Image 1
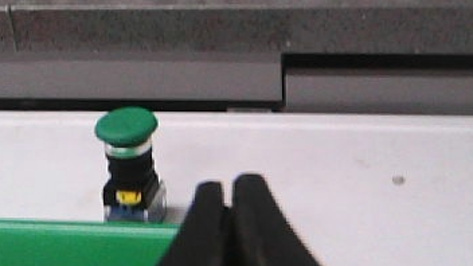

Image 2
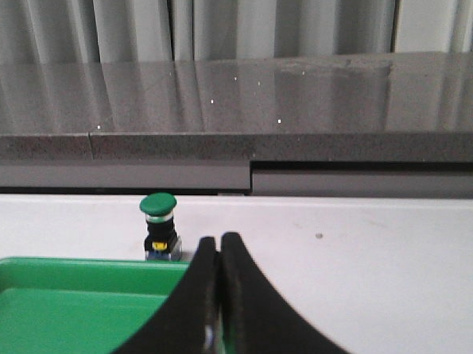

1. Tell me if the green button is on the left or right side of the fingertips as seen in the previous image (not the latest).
Left.
